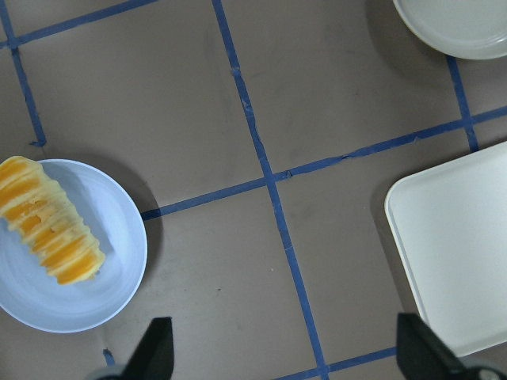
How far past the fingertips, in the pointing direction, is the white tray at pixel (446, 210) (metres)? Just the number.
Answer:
0.266
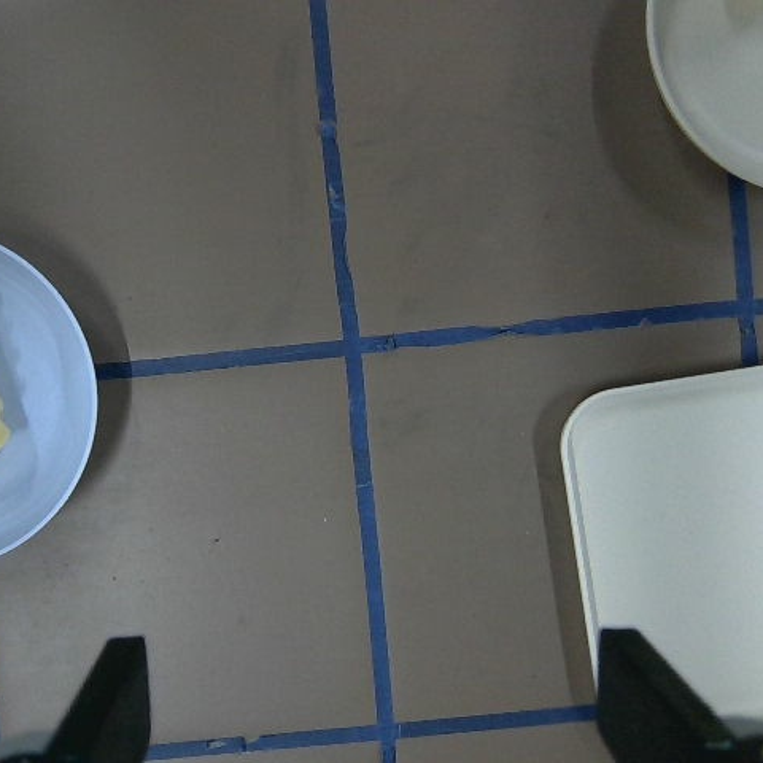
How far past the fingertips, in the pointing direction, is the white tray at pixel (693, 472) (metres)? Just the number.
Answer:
0.281
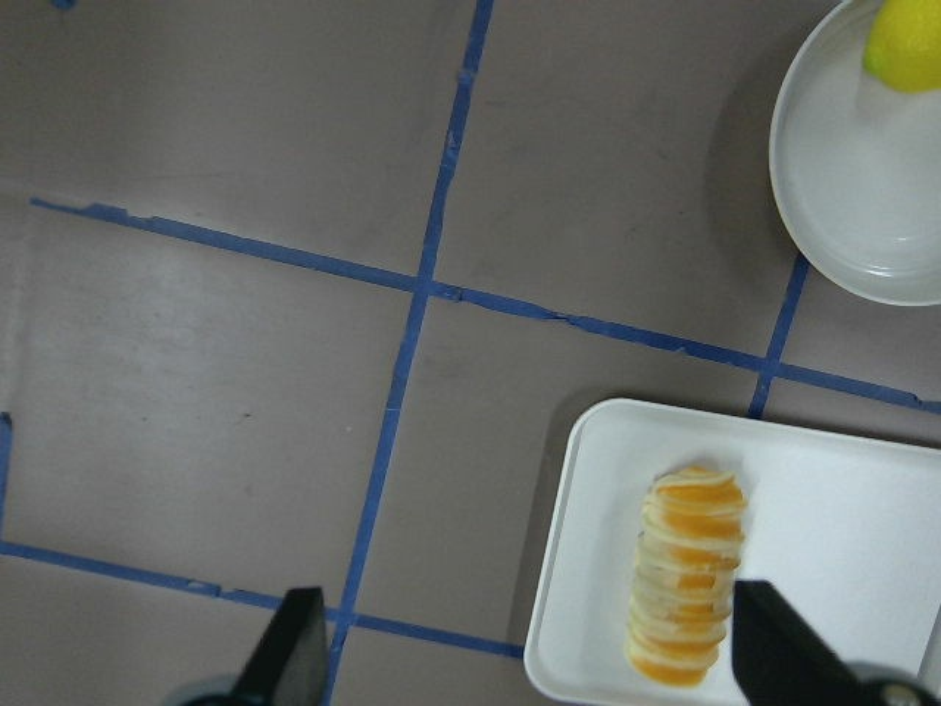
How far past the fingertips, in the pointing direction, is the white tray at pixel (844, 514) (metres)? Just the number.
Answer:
0.305
